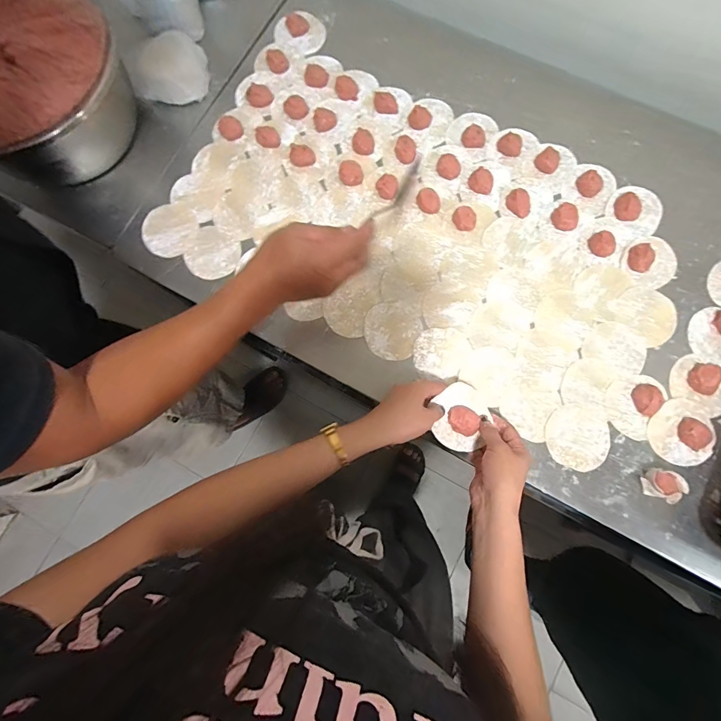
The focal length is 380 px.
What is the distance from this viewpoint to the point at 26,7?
0.442 meters

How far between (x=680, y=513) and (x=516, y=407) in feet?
0.773

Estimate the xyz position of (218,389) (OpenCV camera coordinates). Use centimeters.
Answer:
(-32.1, 6.7, 85.6)

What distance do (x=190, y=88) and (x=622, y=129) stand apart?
0.660 m

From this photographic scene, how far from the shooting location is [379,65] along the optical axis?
610 mm

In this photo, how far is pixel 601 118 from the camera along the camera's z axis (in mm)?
574

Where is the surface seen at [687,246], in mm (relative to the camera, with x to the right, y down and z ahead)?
(462, -161, 534)

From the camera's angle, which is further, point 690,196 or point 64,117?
point 690,196

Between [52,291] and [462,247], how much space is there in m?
0.509

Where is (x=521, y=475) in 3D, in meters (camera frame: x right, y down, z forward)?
(0.170, 0.121, 0.400)

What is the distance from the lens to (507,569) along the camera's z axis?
0.355 m

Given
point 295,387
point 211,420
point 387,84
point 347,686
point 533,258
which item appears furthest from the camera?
point 295,387

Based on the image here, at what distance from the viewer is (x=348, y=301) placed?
538 mm

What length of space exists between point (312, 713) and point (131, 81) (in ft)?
2.566

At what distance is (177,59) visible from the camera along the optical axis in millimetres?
565

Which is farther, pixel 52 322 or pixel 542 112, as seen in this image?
pixel 542 112

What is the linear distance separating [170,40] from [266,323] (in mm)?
466

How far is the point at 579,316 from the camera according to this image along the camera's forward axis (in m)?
0.521

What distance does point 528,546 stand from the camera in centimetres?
114.4

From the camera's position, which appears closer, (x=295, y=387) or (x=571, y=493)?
(x=571, y=493)

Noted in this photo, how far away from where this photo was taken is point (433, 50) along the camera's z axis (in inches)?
24.03

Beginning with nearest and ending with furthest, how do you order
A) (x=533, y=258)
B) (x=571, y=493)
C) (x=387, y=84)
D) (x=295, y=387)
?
(x=571, y=493) < (x=533, y=258) < (x=387, y=84) < (x=295, y=387)

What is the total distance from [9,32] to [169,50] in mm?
212
